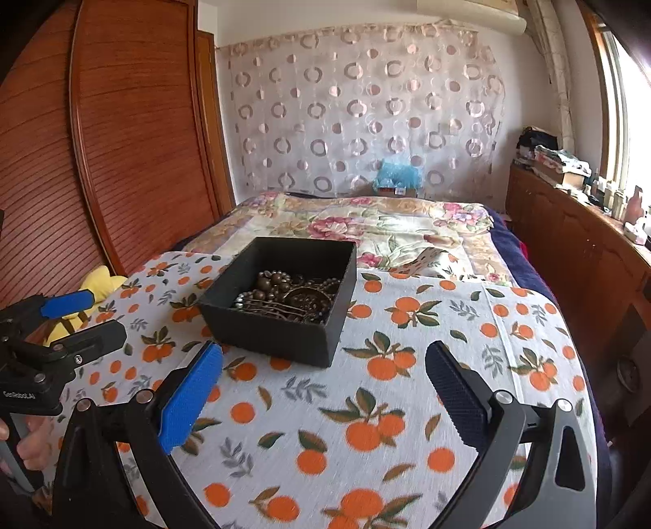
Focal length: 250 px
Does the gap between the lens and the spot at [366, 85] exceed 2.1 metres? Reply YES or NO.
NO
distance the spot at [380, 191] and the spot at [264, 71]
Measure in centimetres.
~142.2 centimetres
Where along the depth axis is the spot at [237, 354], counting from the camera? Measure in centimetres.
~22.9 centimetres
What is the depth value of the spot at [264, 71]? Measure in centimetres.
~153.7 centimetres
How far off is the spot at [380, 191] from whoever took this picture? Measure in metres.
~1.770 metres
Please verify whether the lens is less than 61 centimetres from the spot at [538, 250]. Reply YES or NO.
NO
